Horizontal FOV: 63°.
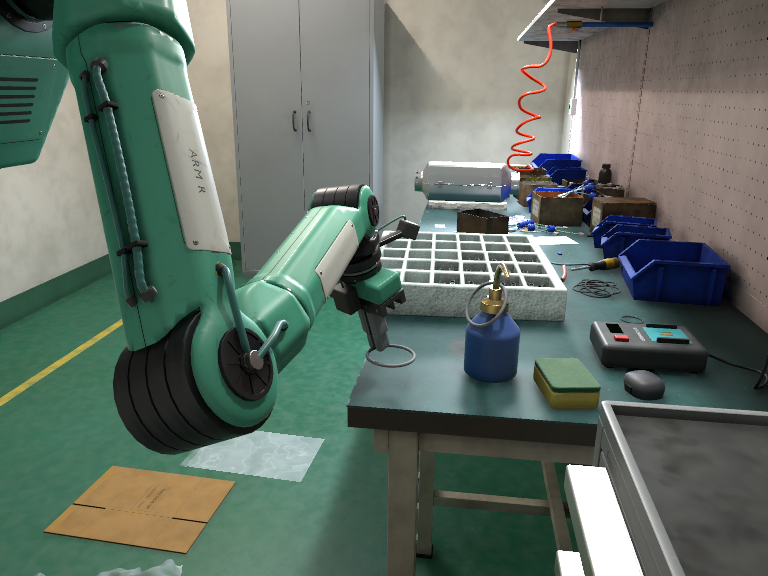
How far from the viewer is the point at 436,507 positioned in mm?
1949

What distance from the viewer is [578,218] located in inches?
74.97

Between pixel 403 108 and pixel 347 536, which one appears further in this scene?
pixel 403 108

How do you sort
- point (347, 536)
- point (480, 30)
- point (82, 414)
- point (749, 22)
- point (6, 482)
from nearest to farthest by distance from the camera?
point (749, 22), point (347, 536), point (6, 482), point (82, 414), point (480, 30)

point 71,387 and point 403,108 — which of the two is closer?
point 71,387

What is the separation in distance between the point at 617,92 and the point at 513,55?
191.2cm

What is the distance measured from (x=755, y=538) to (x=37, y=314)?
3842mm

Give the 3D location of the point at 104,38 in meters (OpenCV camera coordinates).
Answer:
(-0.220, -0.197, 0.490)

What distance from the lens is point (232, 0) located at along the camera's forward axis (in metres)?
3.723

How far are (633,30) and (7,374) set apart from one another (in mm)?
2927

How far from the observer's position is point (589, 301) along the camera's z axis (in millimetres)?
1234

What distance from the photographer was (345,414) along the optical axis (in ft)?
8.198

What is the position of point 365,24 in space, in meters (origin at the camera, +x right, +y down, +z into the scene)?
(-0.109, -1.552, 3.663)

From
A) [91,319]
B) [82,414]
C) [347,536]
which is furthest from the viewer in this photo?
[91,319]

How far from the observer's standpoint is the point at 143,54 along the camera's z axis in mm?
497

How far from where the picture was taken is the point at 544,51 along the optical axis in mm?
3998

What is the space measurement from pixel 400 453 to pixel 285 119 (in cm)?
337.0

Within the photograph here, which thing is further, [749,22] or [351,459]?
[351,459]

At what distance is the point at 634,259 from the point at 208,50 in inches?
146.94

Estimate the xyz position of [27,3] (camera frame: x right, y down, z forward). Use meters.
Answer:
(-0.330, -0.264, 0.577)

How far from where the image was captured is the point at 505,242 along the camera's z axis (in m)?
1.438

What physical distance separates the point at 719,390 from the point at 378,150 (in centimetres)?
342.9

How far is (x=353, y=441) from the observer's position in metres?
2.308
